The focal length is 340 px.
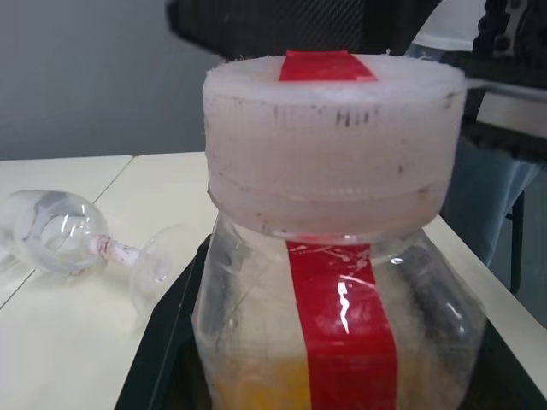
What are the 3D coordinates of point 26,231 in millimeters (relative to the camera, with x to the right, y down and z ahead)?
(-200, 20, 270)

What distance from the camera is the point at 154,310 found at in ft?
0.225

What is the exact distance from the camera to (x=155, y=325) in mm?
65

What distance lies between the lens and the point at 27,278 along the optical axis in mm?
289

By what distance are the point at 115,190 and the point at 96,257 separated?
18.9 cm

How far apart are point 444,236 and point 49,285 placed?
0.373m

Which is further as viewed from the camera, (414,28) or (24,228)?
(24,228)

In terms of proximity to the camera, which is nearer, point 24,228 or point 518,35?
point 518,35

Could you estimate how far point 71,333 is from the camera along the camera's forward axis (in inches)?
9.42

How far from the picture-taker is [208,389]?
62 millimetres

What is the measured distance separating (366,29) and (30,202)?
29.5 centimetres

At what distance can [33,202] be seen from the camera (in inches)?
10.79

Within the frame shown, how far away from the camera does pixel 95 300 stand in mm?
264

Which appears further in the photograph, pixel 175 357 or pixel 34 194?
pixel 34 194

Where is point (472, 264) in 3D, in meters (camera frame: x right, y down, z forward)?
(0.181, 0.054, 0.306)

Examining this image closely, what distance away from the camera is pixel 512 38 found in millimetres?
93

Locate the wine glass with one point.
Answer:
[81,243]

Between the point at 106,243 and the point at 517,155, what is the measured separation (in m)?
0.265
